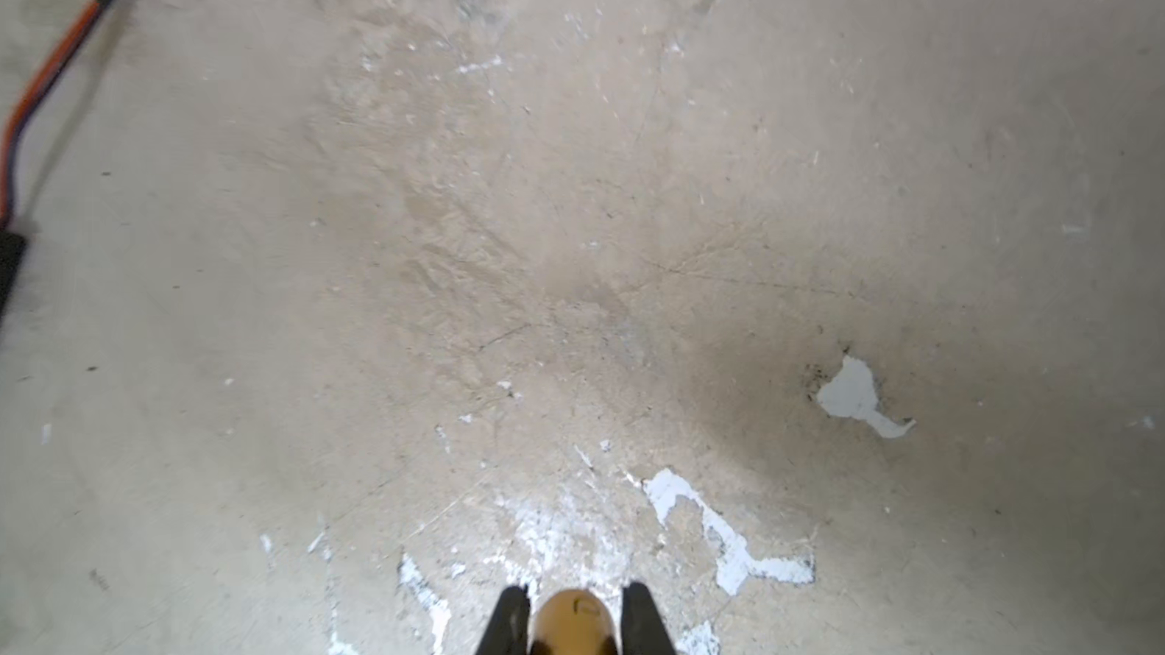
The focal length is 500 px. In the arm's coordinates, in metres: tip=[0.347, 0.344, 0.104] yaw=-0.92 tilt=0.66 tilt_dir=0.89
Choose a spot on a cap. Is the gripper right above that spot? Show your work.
Cap: pixel (574, 654)
Going straight down, the gripper lands at: (571, 614)
Gap right in the picture ~ 0.003 m
Gap up in the picture ~ 0.001 m
Picture right, in the arm's axes = (cos(yaw), sin(yaw)) = (cos(-0.92), sin(-0.92)) = (0.606, -0.796)
Picture up, in the arm's axes = (-sin(yaw), cos(yaw)) = (0.796, 0.606)
Move = gap right * picture right + gap up * picture up = 0.003 * (0.606, -0.796) + 0.001 * (0.796, 0.606) = (0.003, -0.002) m
Goal = tip + move = (0.347, 0.344) + (0.003, -0.002) = (0.350, 0.342) m
Length of the move = sqrt(0.003**2 + (-0.002)**2) = 0.004 m
Lined up (within 0.02 m)? 0.004 < 0.02, so yes
